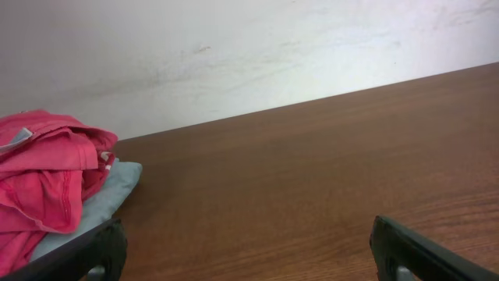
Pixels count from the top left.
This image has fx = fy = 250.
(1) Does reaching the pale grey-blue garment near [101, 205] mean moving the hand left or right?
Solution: left
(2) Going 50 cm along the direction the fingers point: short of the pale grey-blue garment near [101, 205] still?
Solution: no
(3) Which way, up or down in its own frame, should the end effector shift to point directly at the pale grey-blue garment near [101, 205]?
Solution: down
